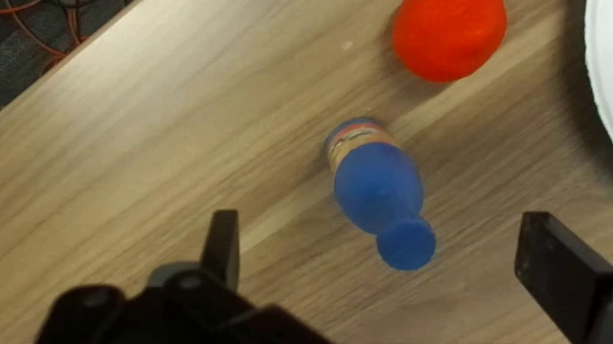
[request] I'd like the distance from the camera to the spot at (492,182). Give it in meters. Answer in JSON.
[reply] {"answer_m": 0.270}
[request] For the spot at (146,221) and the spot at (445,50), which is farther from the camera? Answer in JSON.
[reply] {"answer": "spot at (146,221)"}
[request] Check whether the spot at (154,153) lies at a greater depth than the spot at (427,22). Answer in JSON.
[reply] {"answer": true}
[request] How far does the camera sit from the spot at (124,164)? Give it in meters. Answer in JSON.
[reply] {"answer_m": 0.260}
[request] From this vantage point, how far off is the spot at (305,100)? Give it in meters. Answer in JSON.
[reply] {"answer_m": 0.254}
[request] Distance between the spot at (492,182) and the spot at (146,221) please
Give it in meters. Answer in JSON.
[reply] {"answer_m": 0.175}
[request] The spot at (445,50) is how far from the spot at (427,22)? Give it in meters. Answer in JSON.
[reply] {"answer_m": 0.013}
